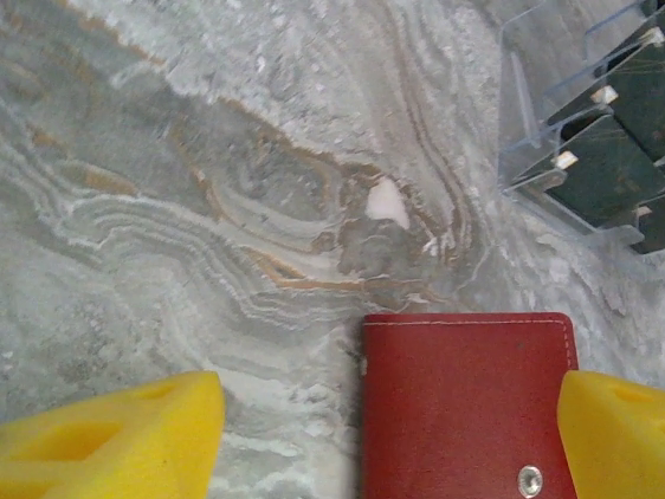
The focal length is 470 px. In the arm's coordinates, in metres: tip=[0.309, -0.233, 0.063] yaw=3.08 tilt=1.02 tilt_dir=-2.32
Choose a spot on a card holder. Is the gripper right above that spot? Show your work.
Card holder: at (467, 399)
Where the gripper would land: (261, 385)
Offset right in the image ≈ 0.058 m
Offset up in the image ≈ -0.005 m
Image right, in the arm's axes = (cos(yaw), sin(yaw)) = (cos(3.08), sin(3.08)) = (-0.998, 0.062)
Image up, in the arm's axes = (-sin(yaw), cos(yaw)) = (-0.062, -0.998)
Move = offset right · image right + offset up · image up = 0.058 · (-0.998, 0.062) + (-0.005) · (-0.062, -0.998) = (-0.058, 0.009) m
Goal = tip + move = (0.309, -0.233) + (-0.058, 0.009) = (0.251, -0.224) m
Distance to move = √((-0.058)² + 0.009²) = 0.059 m
Lined up (within 0.02 m)? 0.059 ≥ 0.02, so no
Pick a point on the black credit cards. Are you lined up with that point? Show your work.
Black credit cards: at (645, 116)
Where the gripper would land: (261, 385)
Offset right in the image ≈ 0.168 m
Offset up in the image ≈ 0.122 m
Image right, in the arm's axes = (cos(yaw), sin(yaw)) = (cos(3.08), sin(3.08)) = (-0.998, 0.062)
Image up, in the arm's axes = (-sin(yaw), cos(yaw)) = (-0.062, -0.998)
Move = offset right · image right + offset up · image up = 0.168 · (-0.998, 0.062) + 0.122 · (-0.062, -0.998) = (-0.175, -0.111) m
Goal = tip + move = (0.309, -0.233) + (-0.175, -0.111) = (0.134, -0.344) m
Distance to move = √((-0.175)² + (-0.111)²) = 0.207 m
Lined up (within 0.02 m)? 0.207 ≥ 0.02, so no
